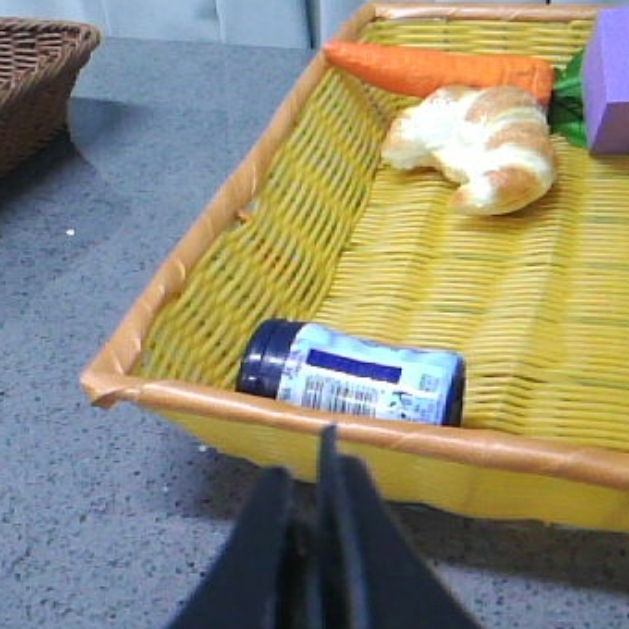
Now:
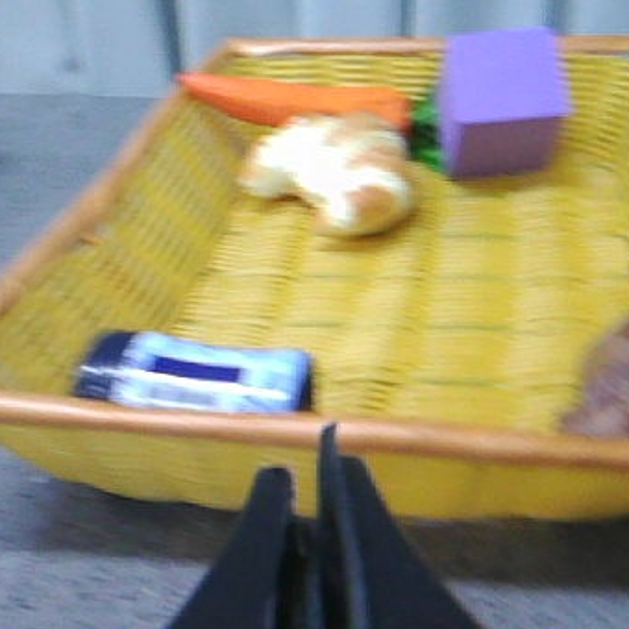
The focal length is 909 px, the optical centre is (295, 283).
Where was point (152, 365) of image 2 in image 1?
[314, 358]
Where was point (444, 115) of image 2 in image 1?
[590, 89]
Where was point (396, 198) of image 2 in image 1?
[539, 180]
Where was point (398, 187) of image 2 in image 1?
[541, 167]
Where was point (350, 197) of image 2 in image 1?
[492, 178]
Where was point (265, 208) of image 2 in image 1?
[404, 180]
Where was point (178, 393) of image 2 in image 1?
[337, 388]
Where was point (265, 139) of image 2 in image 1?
[405, 110]
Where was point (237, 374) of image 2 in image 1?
[392, 373]
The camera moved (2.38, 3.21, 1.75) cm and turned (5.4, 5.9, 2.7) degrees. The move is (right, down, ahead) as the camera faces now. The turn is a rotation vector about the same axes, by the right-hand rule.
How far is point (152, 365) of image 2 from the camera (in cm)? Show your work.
Match in image 1: (314, 358)
Lens distortion: small
With the camera's turn undone = (314, 358) rotated by (-5.4, -5.9, -2.7) degrees = (225, 447)
Parallax in y = 447 - 365 = 82 px
Pixels from centre = 447 - 283 = 164 px
Depth = (focal length * move down - pixels from centre * move ahead) / parallax = (909 * 3.21 - 164 * 1.75) / 82 = (2917.89 - 287) / 82 = 2630.89 / 82 = 32.1 cm
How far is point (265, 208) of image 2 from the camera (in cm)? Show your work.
Match in image 1: (404, 180)
Lens distortion: small
With the camera's turn undone = (404, 180) rotated by (-5.4, -5.9, -2.7) degrees = (307, 264)
Parallax in y = 264 - 208 = 56 px
Pixels from centre = 264 - 283 = -19 px
Depth = (focal length * move down - pixels from centre * move ahead) / parallax = (909 * 3.21 - (-19) * 1.75) / 56 = (2917.89 - (-33.25)) / 56 = 2951.14 / 56 = 52.7 cm
